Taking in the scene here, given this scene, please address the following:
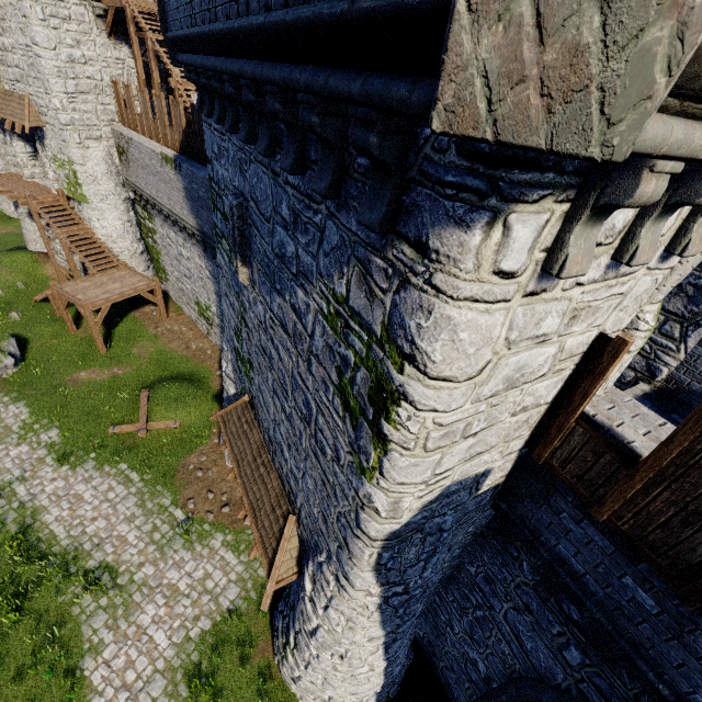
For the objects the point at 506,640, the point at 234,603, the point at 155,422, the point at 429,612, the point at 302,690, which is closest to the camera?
the point at 506,640

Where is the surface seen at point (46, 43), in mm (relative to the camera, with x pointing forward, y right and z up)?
(16594, -14390, 14545)

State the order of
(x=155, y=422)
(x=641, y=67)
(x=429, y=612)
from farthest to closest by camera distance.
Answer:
(x=155, y=422) > (x=429, y=612) > (x=641, y=67)

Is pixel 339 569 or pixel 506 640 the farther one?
pixel 506 640

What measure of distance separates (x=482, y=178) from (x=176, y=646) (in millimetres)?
14403

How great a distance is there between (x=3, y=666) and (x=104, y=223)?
20.9 metres

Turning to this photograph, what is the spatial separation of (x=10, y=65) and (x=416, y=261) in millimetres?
27941

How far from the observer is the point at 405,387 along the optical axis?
11.1 ft

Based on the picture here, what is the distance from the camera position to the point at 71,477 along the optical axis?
562 inches

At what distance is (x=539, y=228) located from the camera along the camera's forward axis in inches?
95.8

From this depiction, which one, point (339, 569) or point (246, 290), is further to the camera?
point (246, 290)

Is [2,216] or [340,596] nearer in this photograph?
[340,596]

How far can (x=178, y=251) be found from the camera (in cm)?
2050

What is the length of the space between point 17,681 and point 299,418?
460 inches

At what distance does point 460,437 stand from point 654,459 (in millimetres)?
2087

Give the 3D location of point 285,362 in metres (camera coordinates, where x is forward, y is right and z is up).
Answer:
(6.67, -1.24, -0.22)

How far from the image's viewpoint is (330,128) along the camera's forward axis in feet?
10.5

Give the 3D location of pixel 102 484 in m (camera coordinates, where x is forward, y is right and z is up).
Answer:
(14.22, -10.06, -5.40)

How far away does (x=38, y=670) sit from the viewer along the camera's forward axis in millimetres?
9820

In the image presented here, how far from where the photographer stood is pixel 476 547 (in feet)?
26.0

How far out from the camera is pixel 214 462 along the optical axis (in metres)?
15.6

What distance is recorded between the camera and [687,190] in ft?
8.67

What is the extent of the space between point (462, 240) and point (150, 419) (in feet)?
59.2
